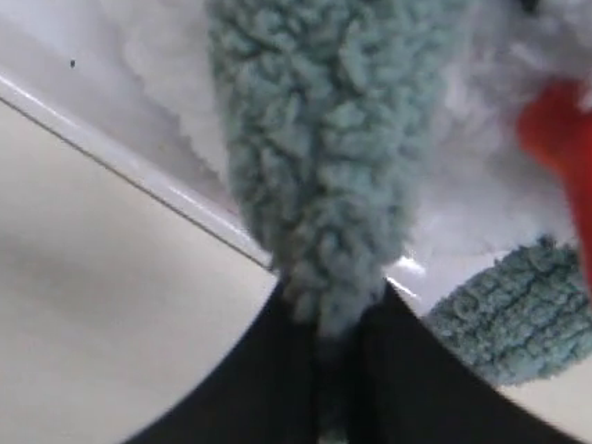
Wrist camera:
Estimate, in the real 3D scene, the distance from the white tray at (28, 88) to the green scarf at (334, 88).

approx. 0.136 metres

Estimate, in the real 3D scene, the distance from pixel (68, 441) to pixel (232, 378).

approx. 0.157 metres

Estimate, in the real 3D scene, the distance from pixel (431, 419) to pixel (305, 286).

approx. 0.032 metres

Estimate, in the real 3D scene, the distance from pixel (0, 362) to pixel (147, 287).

approx. 0.046 metres

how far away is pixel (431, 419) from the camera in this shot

approx. 0.070 metres

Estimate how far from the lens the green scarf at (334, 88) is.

approx. 0.096 metres

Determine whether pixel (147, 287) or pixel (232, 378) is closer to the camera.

pixel (232, 378)

